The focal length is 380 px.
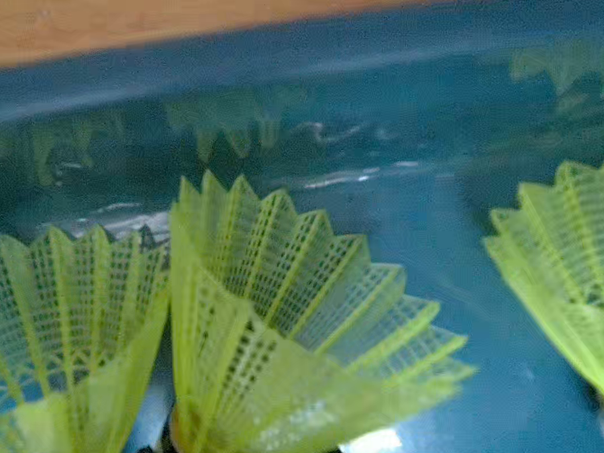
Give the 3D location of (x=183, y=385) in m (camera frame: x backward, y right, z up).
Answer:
(-0.088, -0.029, -0.036)

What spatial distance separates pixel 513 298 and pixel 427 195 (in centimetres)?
4.0

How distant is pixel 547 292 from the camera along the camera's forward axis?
0.12 metres

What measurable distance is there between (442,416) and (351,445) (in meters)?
0.03

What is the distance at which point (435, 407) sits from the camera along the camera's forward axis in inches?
4.72

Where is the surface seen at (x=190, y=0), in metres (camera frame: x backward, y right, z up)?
(-0.097, -0.029, 0.054)

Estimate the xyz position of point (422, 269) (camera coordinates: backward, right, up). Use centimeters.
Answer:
(-11.9, 3.3, -1.2)

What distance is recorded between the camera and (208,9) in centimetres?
9.8

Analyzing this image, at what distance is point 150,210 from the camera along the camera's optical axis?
102mm

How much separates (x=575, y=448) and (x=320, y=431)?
9.3cm

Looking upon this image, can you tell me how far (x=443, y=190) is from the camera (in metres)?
0.12

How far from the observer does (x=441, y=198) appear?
11.8 centimetres

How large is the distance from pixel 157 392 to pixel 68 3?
10.4cm

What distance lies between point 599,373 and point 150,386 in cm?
11.7

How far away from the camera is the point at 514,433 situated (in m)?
0.13

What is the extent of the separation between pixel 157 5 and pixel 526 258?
12.0cm

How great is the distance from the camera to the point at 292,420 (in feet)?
0.28

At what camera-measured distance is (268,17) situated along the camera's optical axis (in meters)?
0.10
